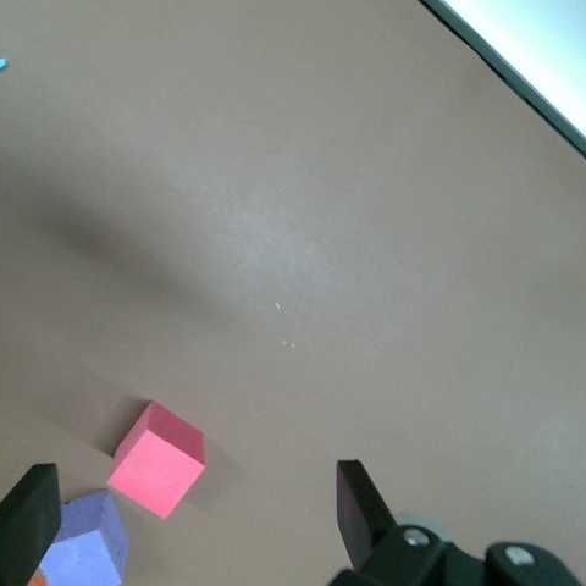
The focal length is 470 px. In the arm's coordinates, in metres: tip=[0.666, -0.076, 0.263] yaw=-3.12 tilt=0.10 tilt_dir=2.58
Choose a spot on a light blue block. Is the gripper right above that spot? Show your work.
Light blue block: pixel (87, 554)
Where the gripper would land: (190, 311)
Offset right in the picture ≈ -0.092 m
Offset up in the picture ≈ -0.194 m
Picture right, in the arm's axes = (cos(yaw), sin(yaw)) = (cos(-3.12), sin(-3.12)) = (-1.000, -0.022)
Picture up, in the arm's axes = (-sin(yaw), cos(yaw)) = (0.022, -1.000)
Move = offset right × picture right + offset up × picture up = -0.092 × (-1.000, -0.022) + (-0.194) × (0.022, -1.000) = (0.088, 0.196) m
Goal = tip + move = (0.666, -0.076) + (0.088, 0.196) = (0.754, 0.120) m
Length of the move = √(0.088² + 0.196²) = 0.215 m
Lined up (within 0.02 m)? 0.215 ≥ 0.02, so no
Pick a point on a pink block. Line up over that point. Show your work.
Pink block: pixel (160, 457)
Where the gripper would land: (190, 311)
Offset right in the picture ≈ -0.028 m
Offset up in the picture ≈ -0.108 m
Picture right, in the arm's axes = (cos(yaw), sin(yaw)) = (cos(-3.12), sin(-3.12)) = (-1.000, -0.022)
Picture up, in the arm's axes = (-sin(yaw), cos(yaw)) = (0.022, -1.000)
Move = offset right × picture right + offset up × picture up = -0.028 × (-1.000, -0.022) + (-0.108) × (0.022, -1.000) = (0.026, 0.109) m
Goal = tip + move = (0.666, -0.076) + (0.026, 0.109) = (0.692, 0.033) m
Length of the move = √(0.026² + 0.109²) = 0.112 m
Lined up to begin with (within 0.02 m)? 0.112 ≥ 0.02, so no
